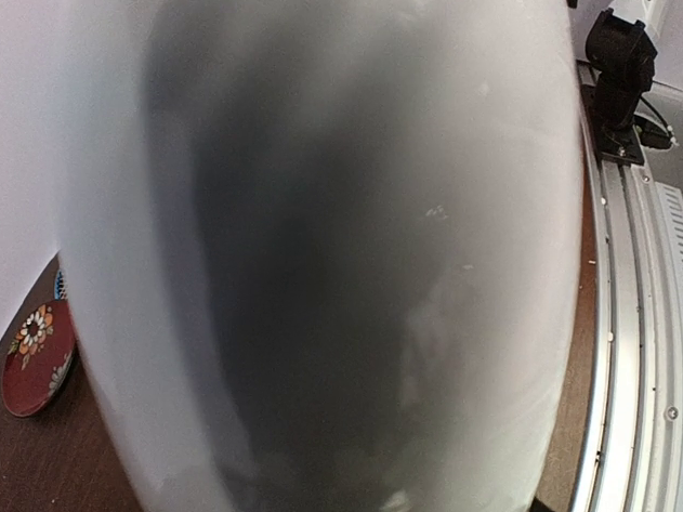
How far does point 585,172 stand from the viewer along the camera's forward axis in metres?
0.350

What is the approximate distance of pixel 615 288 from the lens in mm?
259

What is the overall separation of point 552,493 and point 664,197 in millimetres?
345

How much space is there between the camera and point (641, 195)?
0.310 meters

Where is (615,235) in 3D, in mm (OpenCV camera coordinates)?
(271, -22, 291)

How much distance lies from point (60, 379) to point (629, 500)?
1.747ft

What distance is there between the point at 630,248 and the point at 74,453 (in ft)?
1.924

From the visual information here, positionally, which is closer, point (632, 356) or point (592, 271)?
point (632, 356)

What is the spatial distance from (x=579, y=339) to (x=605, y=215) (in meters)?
0.154

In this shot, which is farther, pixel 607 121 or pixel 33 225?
pixel 33 225

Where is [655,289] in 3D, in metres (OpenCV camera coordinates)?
(0.286, 0.028, 0.245)

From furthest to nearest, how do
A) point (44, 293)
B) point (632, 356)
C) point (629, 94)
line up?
point (44, 293) → point (629, 94) → point (632, 356)

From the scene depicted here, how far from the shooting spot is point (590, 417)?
205 millimetres

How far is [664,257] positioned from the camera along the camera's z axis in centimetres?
26.1

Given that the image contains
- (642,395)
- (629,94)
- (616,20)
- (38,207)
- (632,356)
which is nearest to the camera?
(642,395)

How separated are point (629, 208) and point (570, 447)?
26.8 cm

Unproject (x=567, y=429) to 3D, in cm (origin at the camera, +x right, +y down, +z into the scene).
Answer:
(16.1, 12.3, 20.5)

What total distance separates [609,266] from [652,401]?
0.131 metres

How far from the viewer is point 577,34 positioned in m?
0.453

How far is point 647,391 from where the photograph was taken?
19.8 centimetres

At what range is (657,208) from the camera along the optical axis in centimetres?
29.5

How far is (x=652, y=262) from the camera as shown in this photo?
261 millimetres

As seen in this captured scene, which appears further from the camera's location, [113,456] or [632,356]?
[113,456]
